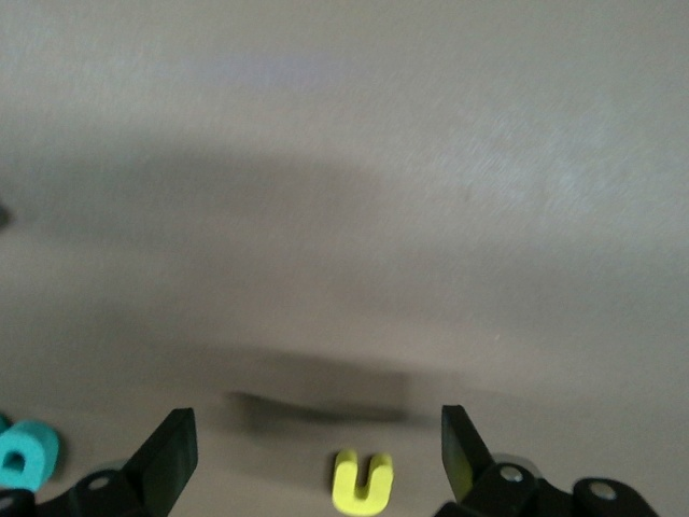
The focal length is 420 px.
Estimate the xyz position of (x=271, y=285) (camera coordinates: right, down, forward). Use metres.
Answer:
(-0.028, 0.010, 0.157)

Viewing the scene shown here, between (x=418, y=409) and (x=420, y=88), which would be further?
(x=418, y=409)

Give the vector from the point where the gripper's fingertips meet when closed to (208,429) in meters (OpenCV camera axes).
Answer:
(-0.045, 0.008, 0.003)

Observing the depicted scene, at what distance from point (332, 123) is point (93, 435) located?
155mm

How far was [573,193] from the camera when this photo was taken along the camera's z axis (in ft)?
0.500

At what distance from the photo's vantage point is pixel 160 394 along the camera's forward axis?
0.538 feet

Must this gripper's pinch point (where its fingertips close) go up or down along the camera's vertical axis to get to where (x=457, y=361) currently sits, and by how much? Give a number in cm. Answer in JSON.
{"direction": "up", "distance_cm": 2.0}

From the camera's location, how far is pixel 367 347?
162 millimetres

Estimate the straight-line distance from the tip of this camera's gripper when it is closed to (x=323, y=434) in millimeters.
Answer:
12

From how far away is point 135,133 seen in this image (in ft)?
0.480

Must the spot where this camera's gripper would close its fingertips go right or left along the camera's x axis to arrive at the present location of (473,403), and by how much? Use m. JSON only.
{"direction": "right", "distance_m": 0.061}

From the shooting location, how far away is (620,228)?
155 millimetres

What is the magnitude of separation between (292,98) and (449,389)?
12.5cm

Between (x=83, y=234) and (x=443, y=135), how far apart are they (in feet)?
0.446

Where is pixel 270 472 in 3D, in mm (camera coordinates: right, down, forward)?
(-31, 88, 171)

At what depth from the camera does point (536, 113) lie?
5.80 inches

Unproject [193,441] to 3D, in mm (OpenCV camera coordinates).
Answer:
(-54, 64, 147)

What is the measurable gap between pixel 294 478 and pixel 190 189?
0.123 meters

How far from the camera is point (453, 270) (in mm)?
157

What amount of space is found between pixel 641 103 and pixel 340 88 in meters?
0.107

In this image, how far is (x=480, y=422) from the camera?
0.168 m

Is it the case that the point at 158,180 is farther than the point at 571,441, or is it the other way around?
the point at 571,441

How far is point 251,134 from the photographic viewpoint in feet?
0.482

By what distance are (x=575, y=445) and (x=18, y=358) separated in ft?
0.740
